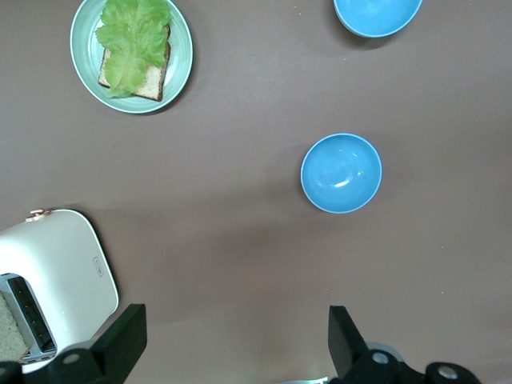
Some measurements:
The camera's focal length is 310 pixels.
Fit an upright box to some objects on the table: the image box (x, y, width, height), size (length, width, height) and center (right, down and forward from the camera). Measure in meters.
1. blue bowl: [301, 134, 81, 80]; [0.133, 0.127, 0.043]; [0.145, -0.032, 0.539] m

